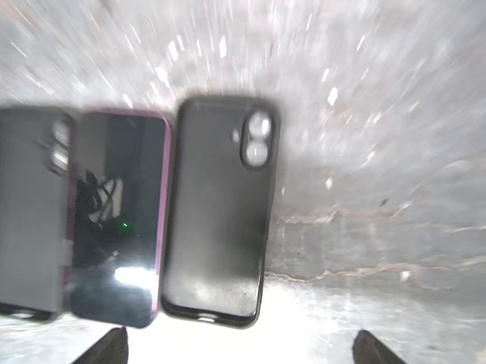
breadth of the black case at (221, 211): 7.4 centimeters
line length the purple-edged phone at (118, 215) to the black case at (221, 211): 7.6 centimeters
